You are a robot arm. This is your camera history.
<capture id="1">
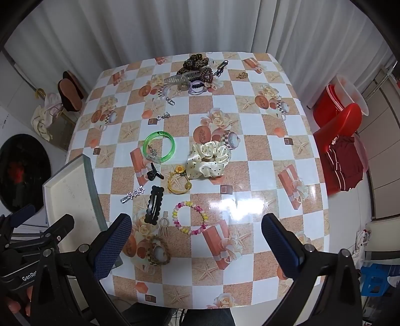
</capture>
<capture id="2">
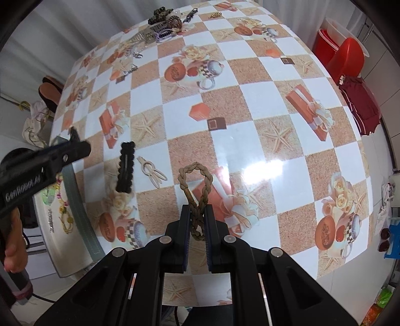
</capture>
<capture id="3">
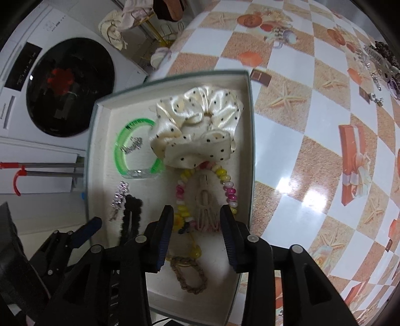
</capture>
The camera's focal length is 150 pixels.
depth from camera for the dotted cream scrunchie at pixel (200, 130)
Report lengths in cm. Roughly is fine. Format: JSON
{"value_cm": 13}
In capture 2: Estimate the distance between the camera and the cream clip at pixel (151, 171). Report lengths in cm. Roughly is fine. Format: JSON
{"value_cm": 22}
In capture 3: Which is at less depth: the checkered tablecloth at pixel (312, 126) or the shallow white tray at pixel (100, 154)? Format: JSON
{"value": "checkered tablecloth"}
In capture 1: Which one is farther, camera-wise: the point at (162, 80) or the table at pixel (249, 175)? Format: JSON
{"value": "point at (162, 80)"}
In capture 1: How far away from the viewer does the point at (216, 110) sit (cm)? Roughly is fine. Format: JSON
{"value_cm": 37}
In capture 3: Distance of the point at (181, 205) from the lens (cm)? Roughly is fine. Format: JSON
{"value_cm": 16}
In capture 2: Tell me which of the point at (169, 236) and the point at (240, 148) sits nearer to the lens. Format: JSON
{"value": "point at (169, 236)"}
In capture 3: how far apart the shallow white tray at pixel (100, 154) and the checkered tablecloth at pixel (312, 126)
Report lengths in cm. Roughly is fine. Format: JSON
{"value_cm": 28}
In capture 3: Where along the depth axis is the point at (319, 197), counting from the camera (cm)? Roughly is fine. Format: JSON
{"value_cm": 12}
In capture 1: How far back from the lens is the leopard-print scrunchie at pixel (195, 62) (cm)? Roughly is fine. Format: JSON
{"value_cm": 38}
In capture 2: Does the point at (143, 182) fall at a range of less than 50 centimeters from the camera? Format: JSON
{"value": true}
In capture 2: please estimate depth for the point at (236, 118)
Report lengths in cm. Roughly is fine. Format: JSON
{"value_cm": 21}
